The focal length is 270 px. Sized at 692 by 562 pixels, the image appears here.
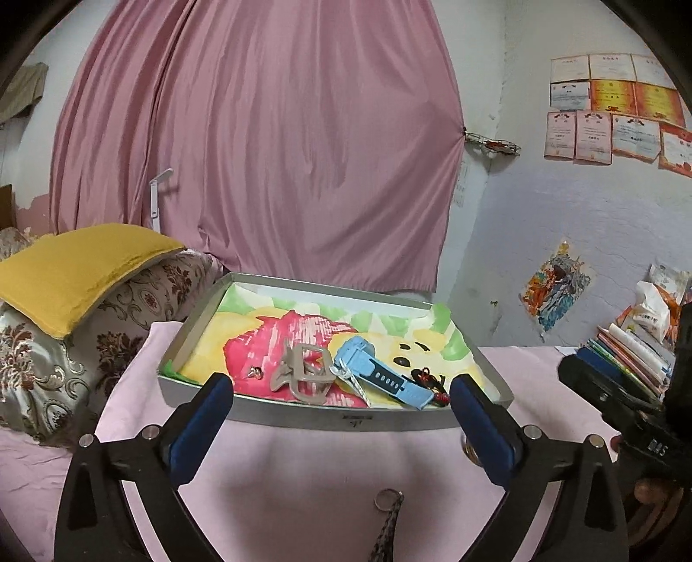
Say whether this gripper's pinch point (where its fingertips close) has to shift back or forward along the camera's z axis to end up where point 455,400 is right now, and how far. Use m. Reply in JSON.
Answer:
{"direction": "back", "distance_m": 0.029}

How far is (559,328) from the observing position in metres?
0.806

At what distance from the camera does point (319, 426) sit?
195 millimetres

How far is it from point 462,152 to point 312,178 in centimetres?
82.0

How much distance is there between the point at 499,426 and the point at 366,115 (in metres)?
1.325

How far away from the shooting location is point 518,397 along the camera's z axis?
0.945 ft

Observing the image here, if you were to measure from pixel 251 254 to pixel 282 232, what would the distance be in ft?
0.638

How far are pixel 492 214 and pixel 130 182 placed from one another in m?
1.953

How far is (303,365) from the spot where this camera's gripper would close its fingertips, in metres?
0.104

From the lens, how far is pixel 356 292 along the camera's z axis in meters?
0.426

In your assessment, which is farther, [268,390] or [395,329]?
[395,329]

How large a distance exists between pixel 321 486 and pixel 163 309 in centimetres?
61.8

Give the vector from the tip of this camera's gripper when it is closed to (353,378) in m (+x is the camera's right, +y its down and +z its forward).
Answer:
(0.010, 0.033, 0.095)

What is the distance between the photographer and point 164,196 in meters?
1.039

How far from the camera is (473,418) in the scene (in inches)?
3.25

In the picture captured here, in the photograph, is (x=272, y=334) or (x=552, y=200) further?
(x=552, y=200)

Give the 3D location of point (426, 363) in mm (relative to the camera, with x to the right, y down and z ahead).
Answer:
(107, 80, 320)

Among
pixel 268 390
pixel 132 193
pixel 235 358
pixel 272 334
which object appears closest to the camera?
pixel 268 390

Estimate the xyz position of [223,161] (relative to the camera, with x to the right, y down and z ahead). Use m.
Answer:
(-0.555, -0.658, 1.037)

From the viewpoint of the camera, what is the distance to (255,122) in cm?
98.6

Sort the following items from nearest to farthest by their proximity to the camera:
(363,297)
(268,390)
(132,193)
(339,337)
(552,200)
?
(268,390) < (339,337) < (363,297) < (552,200) < (132,193)

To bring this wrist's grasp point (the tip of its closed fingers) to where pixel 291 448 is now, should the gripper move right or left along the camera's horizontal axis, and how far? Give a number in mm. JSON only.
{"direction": "left", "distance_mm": 39}

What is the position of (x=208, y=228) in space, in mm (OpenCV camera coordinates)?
(-665, -364, 1171)

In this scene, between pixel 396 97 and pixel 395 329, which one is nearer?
pixel 395 329

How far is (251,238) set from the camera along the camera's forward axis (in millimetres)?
1236

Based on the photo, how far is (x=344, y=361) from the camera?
235mm

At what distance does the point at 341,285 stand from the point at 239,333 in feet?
3.682
